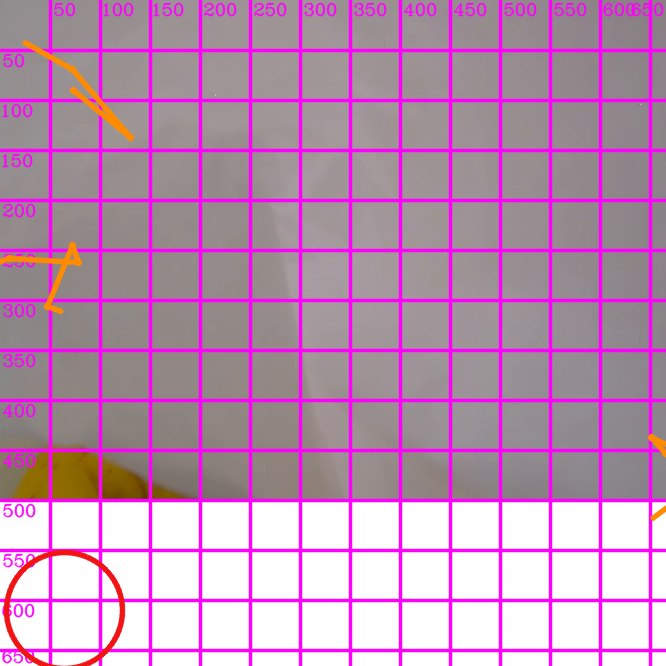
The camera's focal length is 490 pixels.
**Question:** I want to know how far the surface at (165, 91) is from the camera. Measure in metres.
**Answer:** About 0.171 metres.

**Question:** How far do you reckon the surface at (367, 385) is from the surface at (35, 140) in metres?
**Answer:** About 0.139 metres.

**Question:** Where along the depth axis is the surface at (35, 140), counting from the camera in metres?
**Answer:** About 0.158 metres.

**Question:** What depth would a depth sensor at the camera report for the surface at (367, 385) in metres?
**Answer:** About 0.160 metres.

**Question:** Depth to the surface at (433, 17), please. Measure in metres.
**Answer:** About 0.216 metres.

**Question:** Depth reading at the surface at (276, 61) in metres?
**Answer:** About 0.187 metres.

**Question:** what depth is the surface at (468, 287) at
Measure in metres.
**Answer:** About 0.186 metres.

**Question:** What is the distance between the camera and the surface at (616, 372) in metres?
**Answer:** About 0.196 metres.

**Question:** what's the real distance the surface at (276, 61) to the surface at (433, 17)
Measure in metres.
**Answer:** About 0.070 metres.

